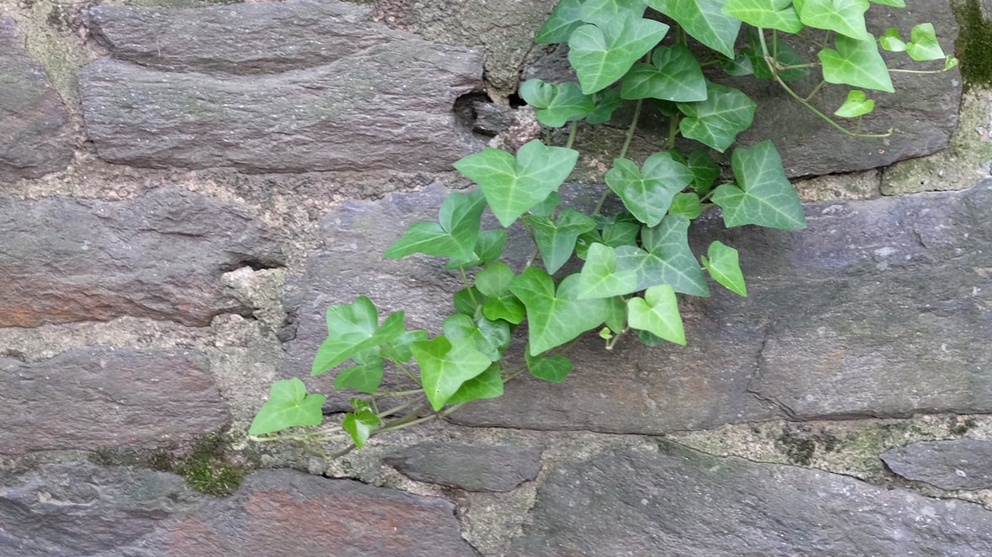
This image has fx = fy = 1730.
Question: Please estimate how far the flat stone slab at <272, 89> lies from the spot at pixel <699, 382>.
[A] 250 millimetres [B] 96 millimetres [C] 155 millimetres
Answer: A

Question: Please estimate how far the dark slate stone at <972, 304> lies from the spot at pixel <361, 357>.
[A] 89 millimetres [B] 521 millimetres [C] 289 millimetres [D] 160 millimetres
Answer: C

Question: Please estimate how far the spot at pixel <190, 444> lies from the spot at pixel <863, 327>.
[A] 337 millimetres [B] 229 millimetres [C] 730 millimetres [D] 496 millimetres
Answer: A

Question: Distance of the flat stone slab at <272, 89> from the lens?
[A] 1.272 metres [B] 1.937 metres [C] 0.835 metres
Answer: C

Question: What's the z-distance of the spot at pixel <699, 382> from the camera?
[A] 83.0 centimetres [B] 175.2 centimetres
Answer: A

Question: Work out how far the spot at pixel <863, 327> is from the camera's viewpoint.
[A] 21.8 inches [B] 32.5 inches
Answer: B

